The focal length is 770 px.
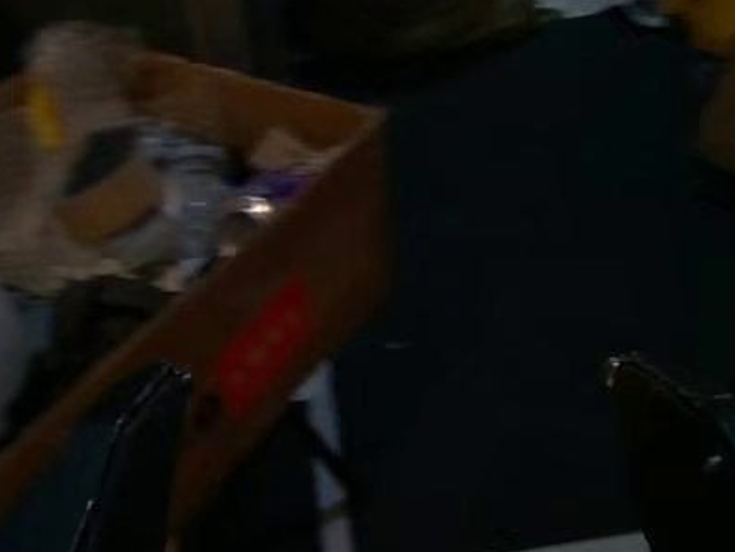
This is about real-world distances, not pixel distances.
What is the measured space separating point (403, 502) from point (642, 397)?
84.9 cm

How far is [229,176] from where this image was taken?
634 mm

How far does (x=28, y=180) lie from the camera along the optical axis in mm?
592

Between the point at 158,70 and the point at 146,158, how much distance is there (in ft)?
0.49

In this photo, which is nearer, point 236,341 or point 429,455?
point 236,341

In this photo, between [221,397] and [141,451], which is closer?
[141,451]

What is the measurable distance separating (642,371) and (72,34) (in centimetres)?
61.2

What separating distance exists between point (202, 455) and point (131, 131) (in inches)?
8.72

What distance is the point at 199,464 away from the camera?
49.5cm

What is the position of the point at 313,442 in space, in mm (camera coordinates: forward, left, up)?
(907, 65, -197)

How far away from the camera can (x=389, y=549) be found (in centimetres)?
87.3

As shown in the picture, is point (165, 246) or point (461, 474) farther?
point (461, 474)

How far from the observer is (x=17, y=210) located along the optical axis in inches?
22.62

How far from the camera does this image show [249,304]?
47.5cm

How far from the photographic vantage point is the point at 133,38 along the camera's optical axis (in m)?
0.63

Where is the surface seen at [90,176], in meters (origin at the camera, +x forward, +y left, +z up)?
(0.505, 0.184, 0.065)

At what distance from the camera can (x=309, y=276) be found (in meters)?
0.52

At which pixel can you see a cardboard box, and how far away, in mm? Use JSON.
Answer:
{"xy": [268, 290], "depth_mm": 489}
